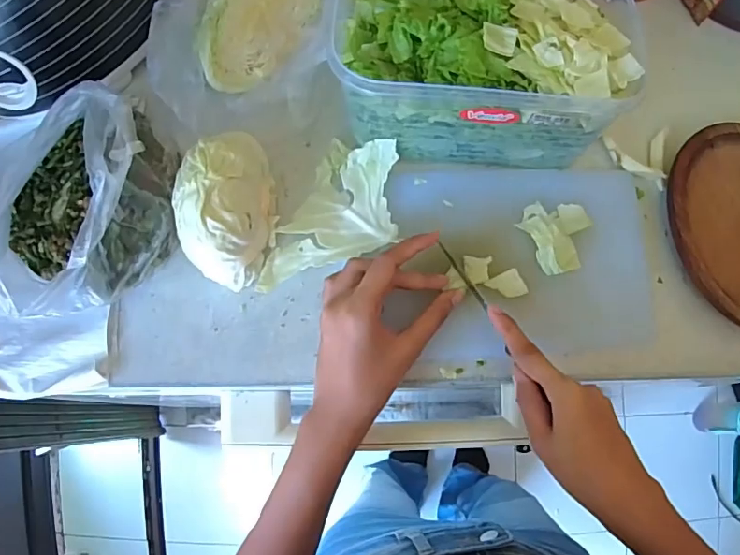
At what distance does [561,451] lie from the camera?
1.114 feet

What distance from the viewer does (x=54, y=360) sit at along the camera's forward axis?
1.381 feet

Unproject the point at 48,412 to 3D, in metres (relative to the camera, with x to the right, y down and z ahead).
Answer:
(-0.553, 0.207, 0.851)

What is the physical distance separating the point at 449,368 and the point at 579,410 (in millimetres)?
109

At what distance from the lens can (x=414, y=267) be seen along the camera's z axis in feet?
1.357

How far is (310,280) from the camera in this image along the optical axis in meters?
0.435

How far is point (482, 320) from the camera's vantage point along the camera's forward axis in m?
0.428

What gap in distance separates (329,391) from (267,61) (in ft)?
0.902

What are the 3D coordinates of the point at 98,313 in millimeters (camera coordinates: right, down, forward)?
(-220, 22, 427)

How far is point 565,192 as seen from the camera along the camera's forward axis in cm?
44.3

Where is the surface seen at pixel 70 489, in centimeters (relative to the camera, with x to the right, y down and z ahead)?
(-79.9, 51.9, 128.5)

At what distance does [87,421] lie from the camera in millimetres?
972

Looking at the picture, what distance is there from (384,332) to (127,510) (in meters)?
1.191

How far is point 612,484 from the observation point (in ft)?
1.064

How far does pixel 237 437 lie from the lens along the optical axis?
433mm

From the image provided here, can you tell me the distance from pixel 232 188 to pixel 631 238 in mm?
311
